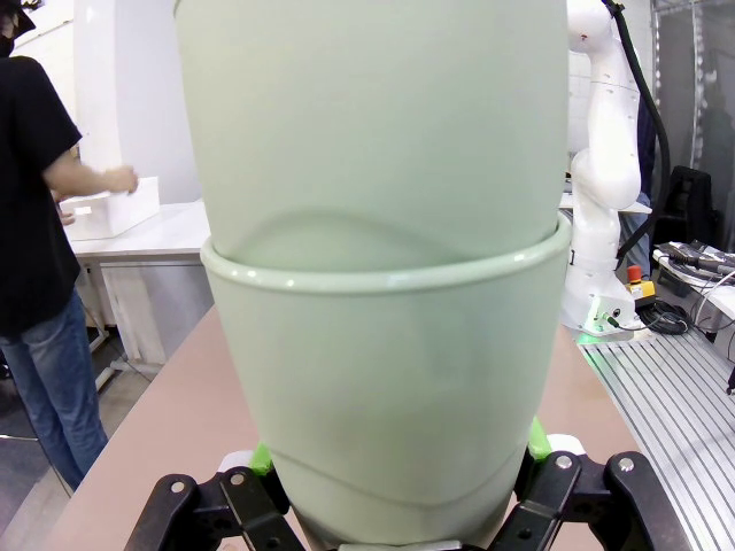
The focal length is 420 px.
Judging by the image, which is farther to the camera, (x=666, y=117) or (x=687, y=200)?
(x=666, y=117)

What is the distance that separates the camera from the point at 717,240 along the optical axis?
2528mm

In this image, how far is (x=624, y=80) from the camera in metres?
0.61

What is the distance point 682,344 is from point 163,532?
1.06m

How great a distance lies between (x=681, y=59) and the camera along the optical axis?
2.68 meters

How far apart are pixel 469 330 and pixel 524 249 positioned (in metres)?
0.02

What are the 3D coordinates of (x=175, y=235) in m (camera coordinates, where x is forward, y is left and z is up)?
(1.181, 0.594, 0.144)

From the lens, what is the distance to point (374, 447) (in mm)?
75

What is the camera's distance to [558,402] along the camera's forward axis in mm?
458

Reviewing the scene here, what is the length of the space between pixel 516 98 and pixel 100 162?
2042 mm

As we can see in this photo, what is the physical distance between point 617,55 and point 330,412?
80.8cm

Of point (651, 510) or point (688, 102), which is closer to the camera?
point (651, 510)

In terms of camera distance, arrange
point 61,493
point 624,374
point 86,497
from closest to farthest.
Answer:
point 86,497, point 624,374, point 61,493

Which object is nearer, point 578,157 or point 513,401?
point 513,401

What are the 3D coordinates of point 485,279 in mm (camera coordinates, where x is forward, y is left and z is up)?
(62, -18, 1)

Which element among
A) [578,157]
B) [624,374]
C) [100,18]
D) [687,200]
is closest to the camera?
[624,374]

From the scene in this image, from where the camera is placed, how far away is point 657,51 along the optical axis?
303.8 cm

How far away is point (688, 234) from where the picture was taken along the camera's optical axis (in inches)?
90.79

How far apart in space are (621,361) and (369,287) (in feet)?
2.91

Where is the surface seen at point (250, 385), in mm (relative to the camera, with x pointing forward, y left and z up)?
(81, 24, -21)

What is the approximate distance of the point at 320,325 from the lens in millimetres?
65

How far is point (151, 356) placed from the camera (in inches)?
80.40

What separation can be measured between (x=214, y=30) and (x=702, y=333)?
1.17m
